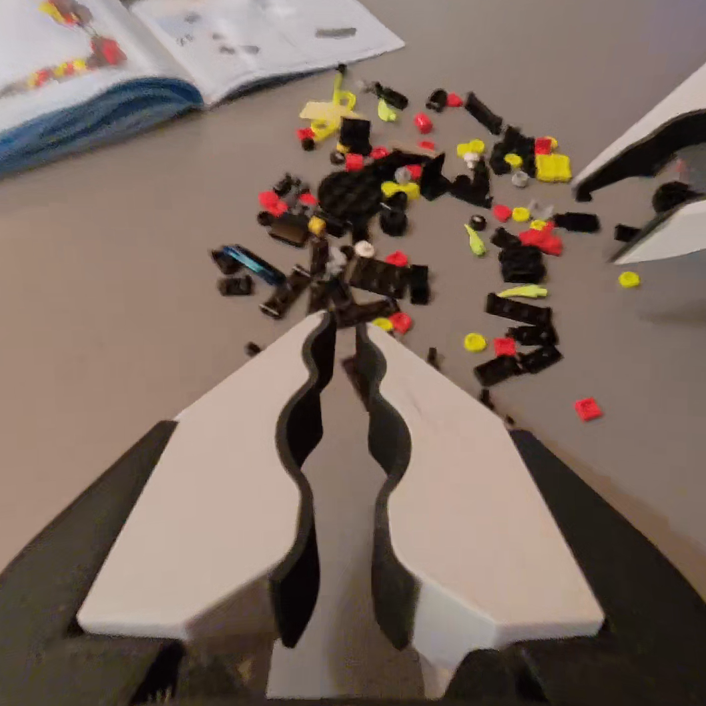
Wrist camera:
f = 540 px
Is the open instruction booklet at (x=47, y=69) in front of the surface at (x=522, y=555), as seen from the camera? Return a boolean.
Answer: False
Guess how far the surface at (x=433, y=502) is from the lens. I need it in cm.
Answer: 8.0 centimetres
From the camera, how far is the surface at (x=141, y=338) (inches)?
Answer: 8.4 inches
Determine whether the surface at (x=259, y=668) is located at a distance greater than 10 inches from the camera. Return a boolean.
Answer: False
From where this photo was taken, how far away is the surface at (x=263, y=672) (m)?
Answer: 0.147 metres
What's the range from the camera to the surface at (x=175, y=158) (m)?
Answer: 0.268 metres
